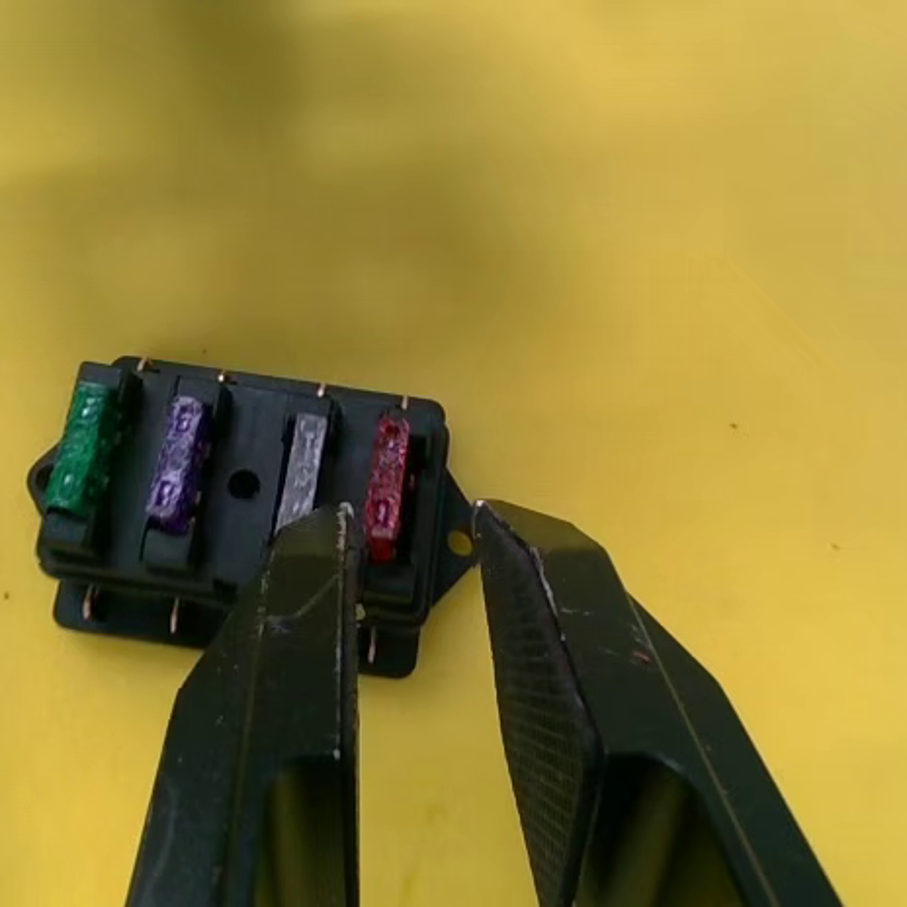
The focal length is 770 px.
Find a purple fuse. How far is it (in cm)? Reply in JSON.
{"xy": [184, 448], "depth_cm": 12.4}
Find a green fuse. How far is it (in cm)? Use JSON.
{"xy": [81, 470], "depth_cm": 12.2}
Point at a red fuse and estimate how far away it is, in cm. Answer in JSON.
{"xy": [384, 497], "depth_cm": 12.2}
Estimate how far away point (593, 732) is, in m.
0.061
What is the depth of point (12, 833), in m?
0.123
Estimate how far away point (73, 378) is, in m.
0.144
